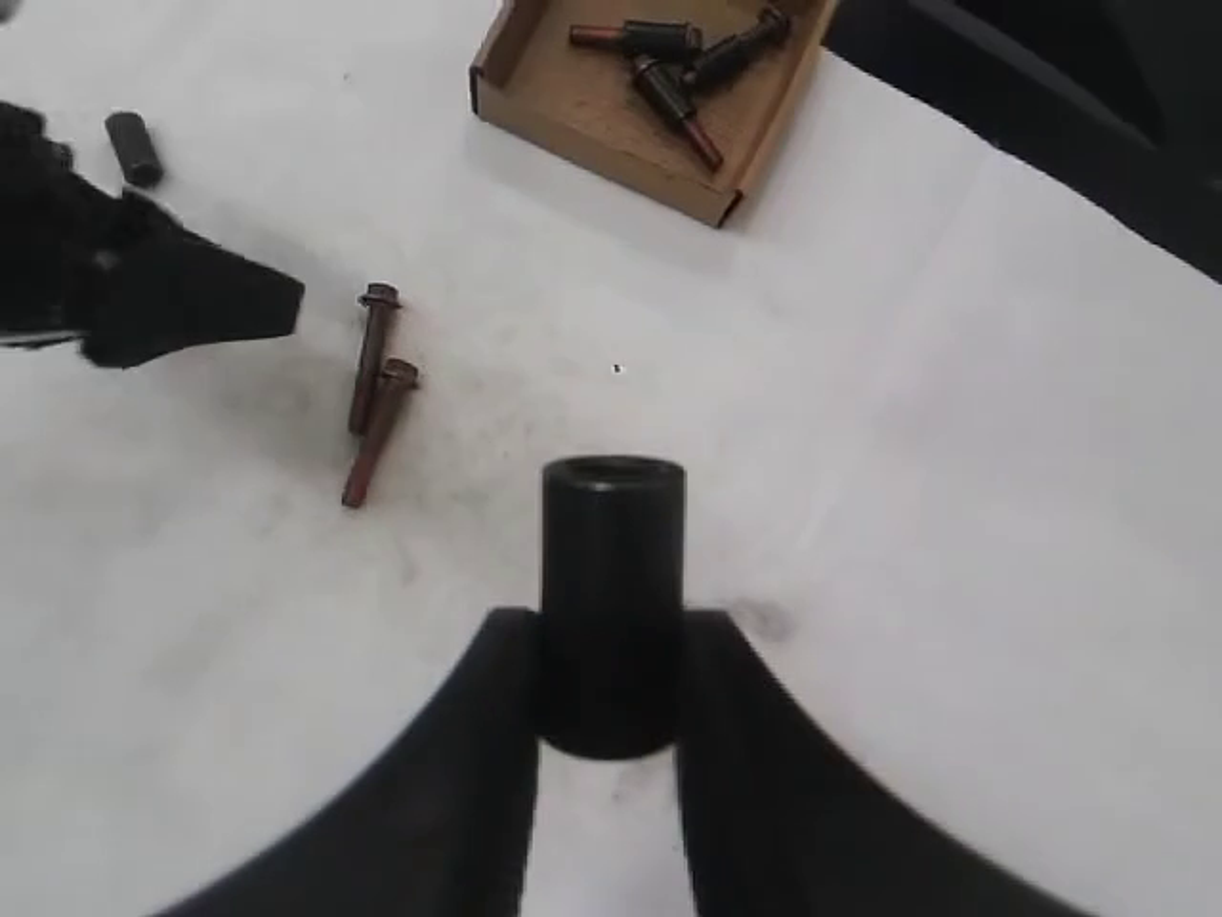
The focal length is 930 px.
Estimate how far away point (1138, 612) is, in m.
0.482
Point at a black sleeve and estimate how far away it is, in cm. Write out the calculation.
Pixel: (611, 575)
Endpoints: (541, 605), (682, 609)
Size in pixels = √((682 - 541)² + (609 - 605)²) = 141 px
Real size ≈ 1.7 cm
Distance from the camera = focal length × real size / size in pixels = 930 × 1.7 / 141 = 11.2 cm
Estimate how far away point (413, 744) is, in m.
0.084
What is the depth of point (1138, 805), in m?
0.456
